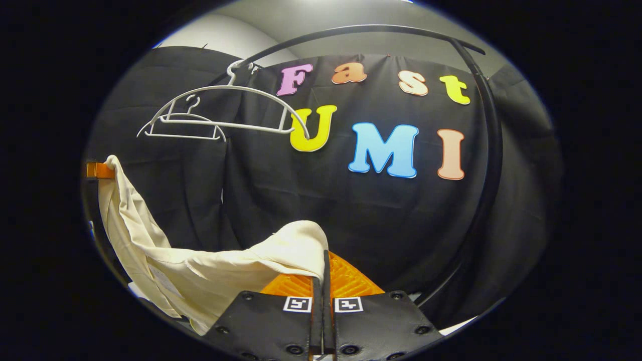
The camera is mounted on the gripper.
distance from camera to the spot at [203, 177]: 0.841 metres
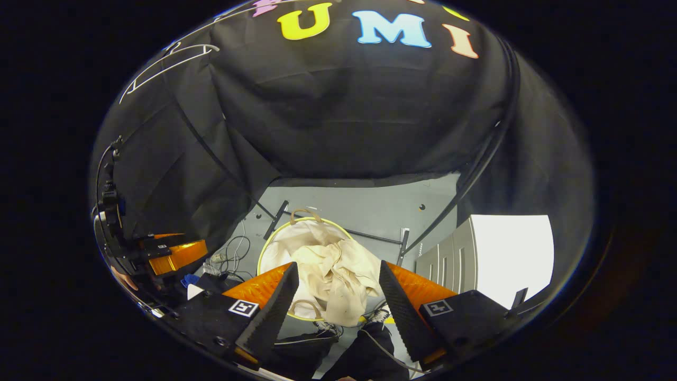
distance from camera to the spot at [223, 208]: 1.082 metres
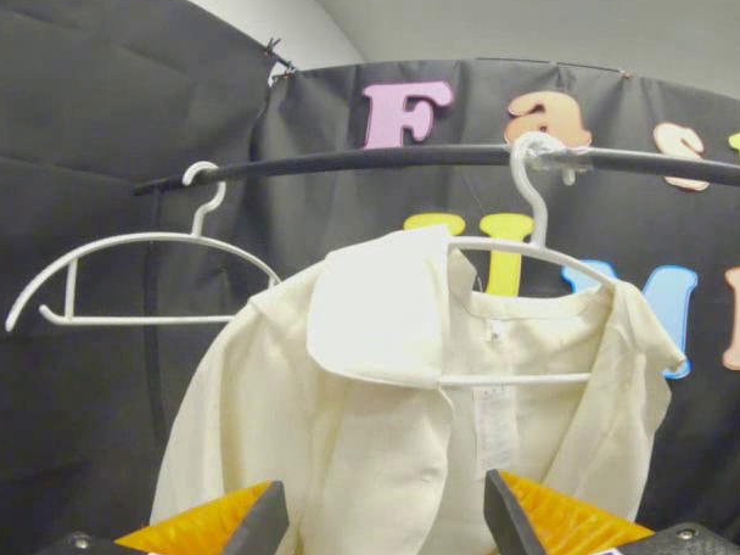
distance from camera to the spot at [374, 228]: 1.076 metres
